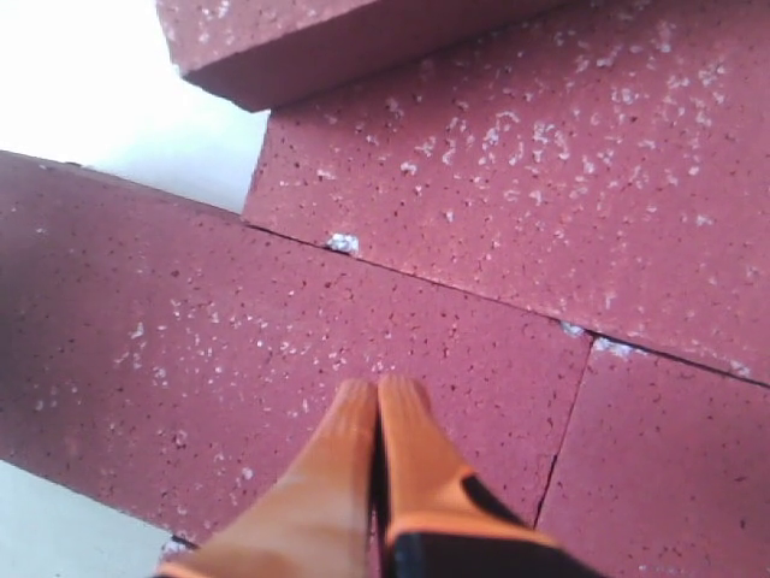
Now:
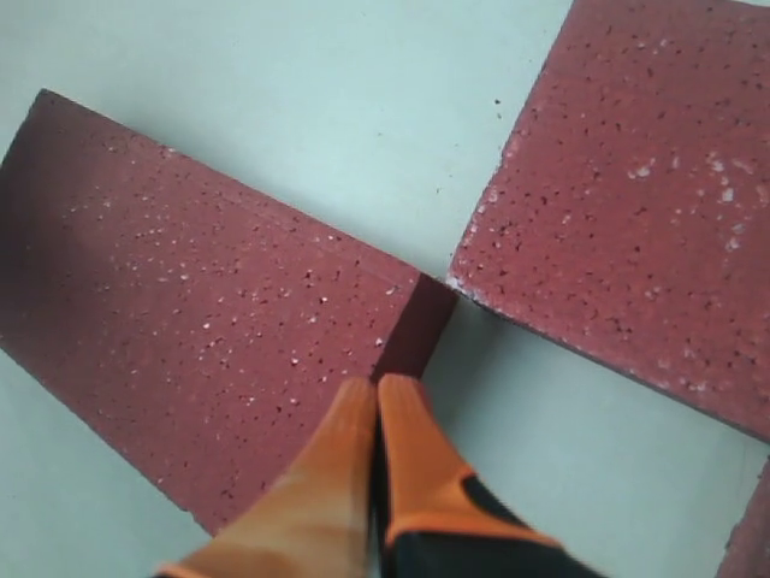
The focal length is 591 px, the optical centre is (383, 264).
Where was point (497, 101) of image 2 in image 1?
out of view
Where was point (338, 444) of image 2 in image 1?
on the gripper
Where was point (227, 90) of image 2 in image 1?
out of view
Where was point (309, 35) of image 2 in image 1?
out of view
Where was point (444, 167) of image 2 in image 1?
out of view
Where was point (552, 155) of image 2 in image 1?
out of view
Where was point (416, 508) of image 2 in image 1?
on the gripper
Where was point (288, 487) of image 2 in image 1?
on the gripper
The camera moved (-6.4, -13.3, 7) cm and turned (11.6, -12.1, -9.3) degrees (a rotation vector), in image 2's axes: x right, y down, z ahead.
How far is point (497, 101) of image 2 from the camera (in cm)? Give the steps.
In image 1: out of view, so can't triangulate
Depth ≈ 26.0 cm
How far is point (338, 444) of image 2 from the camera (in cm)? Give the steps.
In image 1: it moves with the camera, so can't triangulate
Depth ≈ 8.9 cm
